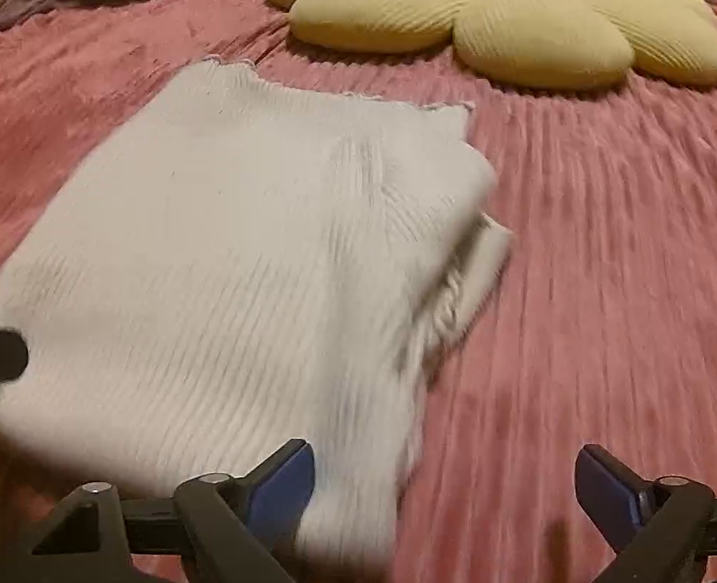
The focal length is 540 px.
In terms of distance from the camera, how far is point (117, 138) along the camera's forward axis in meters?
0.27

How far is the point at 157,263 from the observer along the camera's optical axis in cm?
19.8

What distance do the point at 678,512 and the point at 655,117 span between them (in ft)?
1.24

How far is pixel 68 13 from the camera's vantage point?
2.250ft

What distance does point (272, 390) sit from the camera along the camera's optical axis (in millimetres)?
162

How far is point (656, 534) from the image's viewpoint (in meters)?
0.07

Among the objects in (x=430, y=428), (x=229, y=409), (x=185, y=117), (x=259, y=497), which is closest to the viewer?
(x=259, y=497)

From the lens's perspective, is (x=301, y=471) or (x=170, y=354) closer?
(x=301, y=471)

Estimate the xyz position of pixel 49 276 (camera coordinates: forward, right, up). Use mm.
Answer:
(190, -124, 8)

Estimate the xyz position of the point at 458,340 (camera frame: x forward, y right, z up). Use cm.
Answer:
(21.6, 4.0, -2.0)

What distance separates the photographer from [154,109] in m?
0.31

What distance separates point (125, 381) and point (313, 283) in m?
0.07

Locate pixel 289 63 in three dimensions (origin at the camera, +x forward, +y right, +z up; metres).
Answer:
(0.436, -0.064, 0.196)

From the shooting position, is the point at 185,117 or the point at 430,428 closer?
the point at 430,428

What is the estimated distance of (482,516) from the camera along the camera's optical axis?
0.542 feet

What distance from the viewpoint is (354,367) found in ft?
0.52

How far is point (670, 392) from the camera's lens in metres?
0.19

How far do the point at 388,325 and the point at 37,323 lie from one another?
0.13 meters

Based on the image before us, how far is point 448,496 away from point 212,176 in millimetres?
176

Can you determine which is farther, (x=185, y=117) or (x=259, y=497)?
(x=185, y=117)

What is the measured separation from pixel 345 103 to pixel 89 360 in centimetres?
21.6

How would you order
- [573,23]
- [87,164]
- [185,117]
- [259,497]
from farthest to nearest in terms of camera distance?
[573,23] → [185,117] → [87,164] → [259,497]

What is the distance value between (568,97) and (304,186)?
258 millimetres
